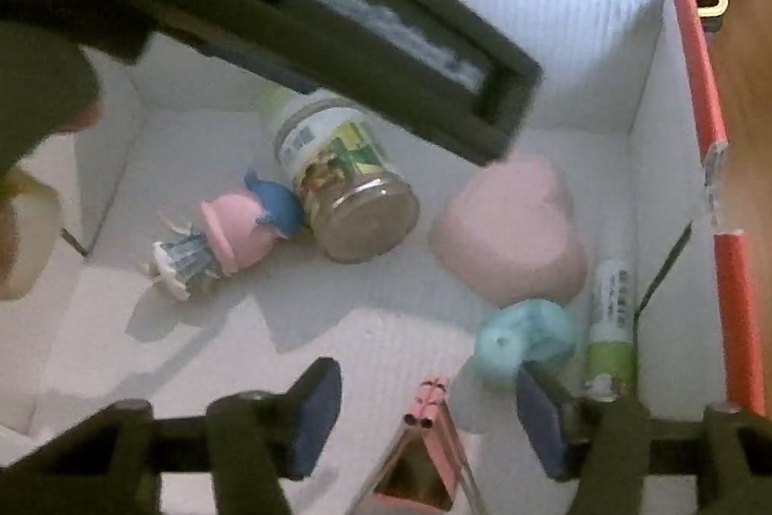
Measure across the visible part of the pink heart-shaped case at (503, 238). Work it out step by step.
Actual size ~ 6.0 cm
Endpoints: (436, 257), (572, 219)
Apparent size = sqrt((572 - 436)**2 + (257 - 219)**2) = 141 px
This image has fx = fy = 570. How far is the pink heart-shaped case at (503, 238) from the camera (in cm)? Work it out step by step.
Depth = focal length * actual size / apparent size = 570 * 6.0 / 141 = 24.3 cm
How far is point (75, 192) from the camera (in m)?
0.244
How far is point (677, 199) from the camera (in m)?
0.173
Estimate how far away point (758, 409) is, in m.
0.106
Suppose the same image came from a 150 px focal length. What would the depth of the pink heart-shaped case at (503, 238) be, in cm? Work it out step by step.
Depth = focal length * actual size / apparent size = 150 * 6.0 / 141 = 6.4 cm
